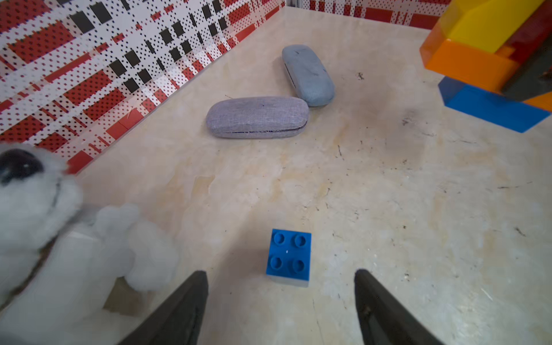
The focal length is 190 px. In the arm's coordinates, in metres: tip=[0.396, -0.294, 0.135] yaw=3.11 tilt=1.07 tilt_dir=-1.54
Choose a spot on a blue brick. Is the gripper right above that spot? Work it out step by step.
Blue brick: pixel (289, 255)
Where the gripper would land: (294, 296)
Error right in the image ≈ 0.002 m
Error up in the image ≈ 0.020 m
Image right, in the arm's axes = (cos(yaw), sin(yaw)) = (cos(3.11), sin(3.11)) = (-1.000, 0.032)
Image up, in the arm's axes = (-sin(yaw), cos(yaw)) = (-0.032, -1.000)
Move = error right * image right + error up * image up = 0.002 * (-1.000, 0.032) + 0.020 * (-0.032, -1.000) = (-0.003, -0.020) m
Target = tip + move = (0.396, -0.294) + (-0.003, -0.020) = (0.393, -0.314) m
Length of the move = sqrt((-0.003)^2 + (-0.020)^2) = 0.02022 m
Lined up (within 0.02 m)? 0.02022 >= 0.02, so no
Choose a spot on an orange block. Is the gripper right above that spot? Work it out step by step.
Orange block: pixel (477, 60)
Where the gripper would land: (294, 296)
Error right in the image ≈ 0.137 m
Error up in the image ≈ 0.116 m
Image right, in the arm's axes = (cos(yaw), sin(yaw)) = (cos(3.11), sin(3.11)) = (-1.000, 0.032)
Image up, in the arm's axes = (-sin(yaw), cos(yaw)) = (-0.032, -1.000)
Move = error right * image right + error up * image up = 0.137 * (-1.000, 0.032) + 0.116 * (-0.032, -1.000) = (-0.141, -0.112) m
Target = tip + move = (0.396, -0.294) + (-0.141, -0.112) = (0.255, -0.406) m
Length of the move = sqrt((-0.141)^2 + (-0.112)^2) = 0.180 m
Lined up (within 0.02 m)? 0.180 >= 0.02, so no
